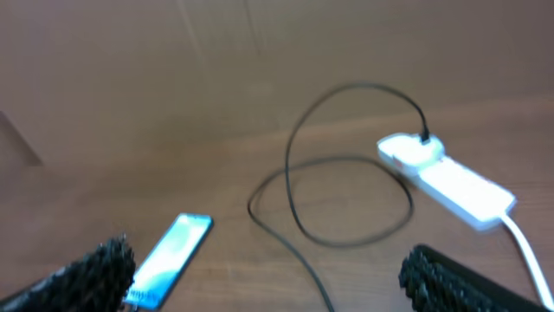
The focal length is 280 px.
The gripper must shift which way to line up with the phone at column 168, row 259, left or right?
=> left
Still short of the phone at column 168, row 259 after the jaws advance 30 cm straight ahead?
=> no
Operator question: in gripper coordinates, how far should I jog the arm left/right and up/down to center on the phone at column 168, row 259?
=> left by 16.3 cm and down by 24.9 cm
